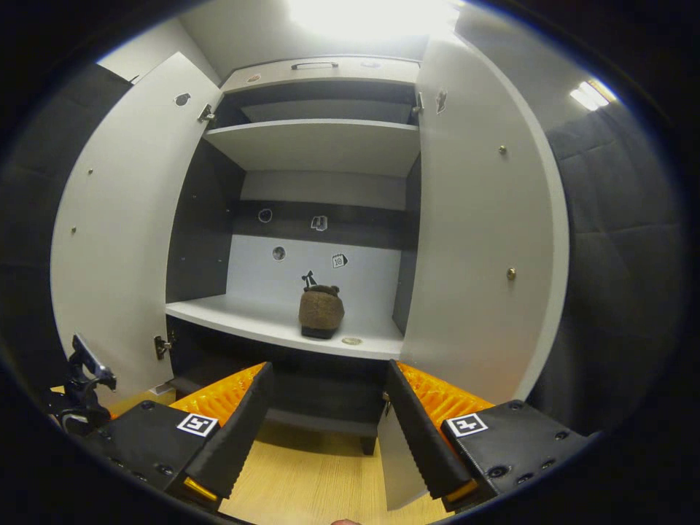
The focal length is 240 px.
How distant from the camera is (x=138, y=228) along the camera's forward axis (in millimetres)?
264

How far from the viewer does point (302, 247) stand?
653 mm

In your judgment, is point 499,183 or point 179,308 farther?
point 179,308

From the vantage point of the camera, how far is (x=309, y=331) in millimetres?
363

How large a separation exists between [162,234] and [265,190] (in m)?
0.373

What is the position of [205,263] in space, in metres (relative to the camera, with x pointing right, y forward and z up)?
(-0.365, 0.510, -0.001)

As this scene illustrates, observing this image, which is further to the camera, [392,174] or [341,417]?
[392,174]

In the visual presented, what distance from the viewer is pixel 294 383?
45.1 cm

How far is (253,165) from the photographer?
1.947ft

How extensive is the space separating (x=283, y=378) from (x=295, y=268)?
13.44 inches

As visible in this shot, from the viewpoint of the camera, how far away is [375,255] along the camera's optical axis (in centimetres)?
66.7

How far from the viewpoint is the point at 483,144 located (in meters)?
0.152

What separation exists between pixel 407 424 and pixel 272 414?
37.4 centimetres

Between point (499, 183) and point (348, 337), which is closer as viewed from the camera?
point (499, 183)

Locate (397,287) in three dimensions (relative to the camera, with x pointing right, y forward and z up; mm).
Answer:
(135, 643, -80)

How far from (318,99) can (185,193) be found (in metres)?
0.440

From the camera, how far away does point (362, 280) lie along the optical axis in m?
0.665

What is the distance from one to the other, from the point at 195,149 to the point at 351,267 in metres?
0.541

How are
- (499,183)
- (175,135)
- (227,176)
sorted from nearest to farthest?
(499,183) → (175,135) → (227,176)

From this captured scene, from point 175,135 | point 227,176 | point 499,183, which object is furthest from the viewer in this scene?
point 227,176

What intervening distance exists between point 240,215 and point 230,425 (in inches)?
26.82

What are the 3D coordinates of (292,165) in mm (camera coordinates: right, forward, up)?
(-163, 610, 323)

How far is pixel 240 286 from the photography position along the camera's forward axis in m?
0.638
